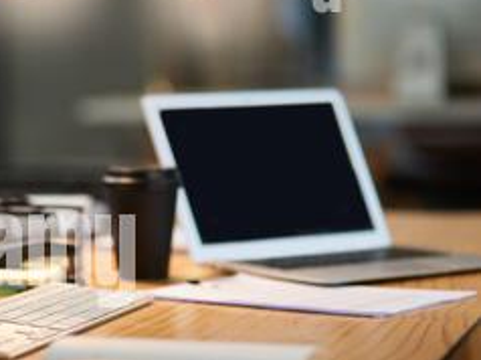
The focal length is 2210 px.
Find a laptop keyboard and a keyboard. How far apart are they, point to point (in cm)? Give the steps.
Laptop keyboard: at (344, 257), depth ≈ 204.8 cm
Keyboard: at (29, 320), depth ≈ 167.3 cm
Offset in the image plane ≈ 29.7 cm
Depth offset = 204.8 − 167.3 = 37.5 cm
Straight-line distance = √(offset in the image plane² + depth offset²) = √(29.7² + 37.5²) = 47.8 cm
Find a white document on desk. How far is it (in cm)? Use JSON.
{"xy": [312, 296], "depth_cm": 183.1}
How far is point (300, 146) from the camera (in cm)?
212.2
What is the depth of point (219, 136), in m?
2.079
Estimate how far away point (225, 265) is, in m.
2.002
